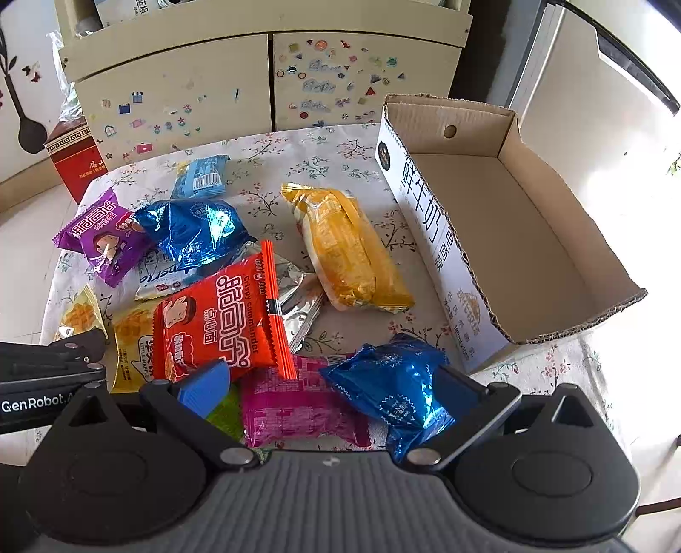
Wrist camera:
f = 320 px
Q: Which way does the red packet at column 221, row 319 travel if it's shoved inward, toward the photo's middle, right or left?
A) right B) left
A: A
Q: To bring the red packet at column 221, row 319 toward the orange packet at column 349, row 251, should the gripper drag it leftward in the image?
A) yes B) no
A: B
